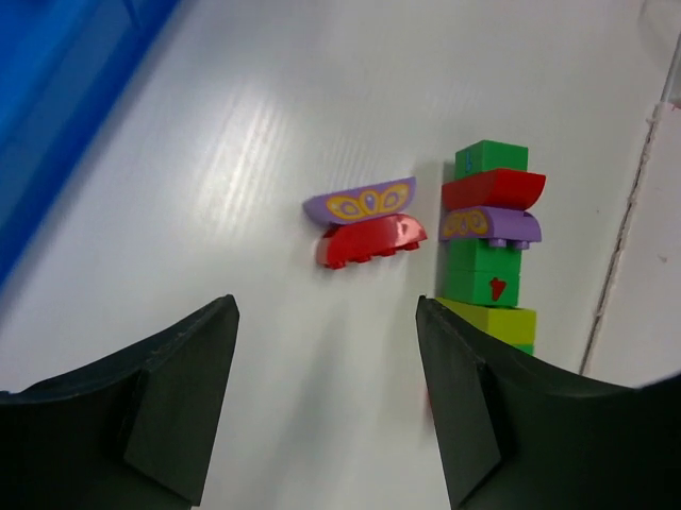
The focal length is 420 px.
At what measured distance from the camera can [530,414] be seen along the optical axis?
0.061 meters

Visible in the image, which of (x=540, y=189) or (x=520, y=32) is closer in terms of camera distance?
(x=540, y=189)

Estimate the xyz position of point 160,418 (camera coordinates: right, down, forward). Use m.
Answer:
(-0.040, 0.035, 0.089)

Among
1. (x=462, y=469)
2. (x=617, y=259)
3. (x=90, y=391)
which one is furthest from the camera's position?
(x=617, y=259)

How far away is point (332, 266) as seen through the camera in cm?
24.2

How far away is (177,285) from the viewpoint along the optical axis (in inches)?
9.42

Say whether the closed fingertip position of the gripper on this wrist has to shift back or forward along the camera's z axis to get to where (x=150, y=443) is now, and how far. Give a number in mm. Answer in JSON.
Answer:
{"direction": "back", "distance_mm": 65}

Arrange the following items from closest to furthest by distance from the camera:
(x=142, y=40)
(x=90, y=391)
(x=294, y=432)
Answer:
(x=90, y=391)
(x=142, y=40)
(x=294, y=432)

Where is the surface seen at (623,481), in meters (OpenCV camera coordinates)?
(0.031, 0.026, 0.047)

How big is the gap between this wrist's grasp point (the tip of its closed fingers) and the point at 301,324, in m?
0.115

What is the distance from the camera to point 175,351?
9.6 cm

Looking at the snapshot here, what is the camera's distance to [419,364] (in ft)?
0.923

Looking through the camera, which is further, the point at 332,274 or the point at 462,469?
the point at 332,274

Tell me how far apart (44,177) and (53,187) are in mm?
13

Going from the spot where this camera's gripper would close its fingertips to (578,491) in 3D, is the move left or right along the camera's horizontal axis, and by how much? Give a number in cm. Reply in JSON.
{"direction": "right", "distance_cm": 3.8}

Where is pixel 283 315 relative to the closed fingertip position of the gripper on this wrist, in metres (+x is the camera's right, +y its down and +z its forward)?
(-0.031, 0.018, 0.107)

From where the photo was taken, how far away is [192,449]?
0.351 ft

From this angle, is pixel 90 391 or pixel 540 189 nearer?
pixel 90 391

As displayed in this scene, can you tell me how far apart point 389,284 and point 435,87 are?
0.137 m

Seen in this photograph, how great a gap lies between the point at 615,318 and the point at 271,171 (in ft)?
0.926

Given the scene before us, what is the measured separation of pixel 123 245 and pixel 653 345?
1.285ft

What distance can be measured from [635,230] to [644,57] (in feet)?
0.458

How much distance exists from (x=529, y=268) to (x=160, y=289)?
25.0 cm

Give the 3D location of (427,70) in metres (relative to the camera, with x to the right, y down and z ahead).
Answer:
(0.056, -0.125, 0.281)

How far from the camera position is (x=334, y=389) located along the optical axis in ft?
0.871

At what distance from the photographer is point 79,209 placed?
0.225m

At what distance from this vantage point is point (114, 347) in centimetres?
23.1
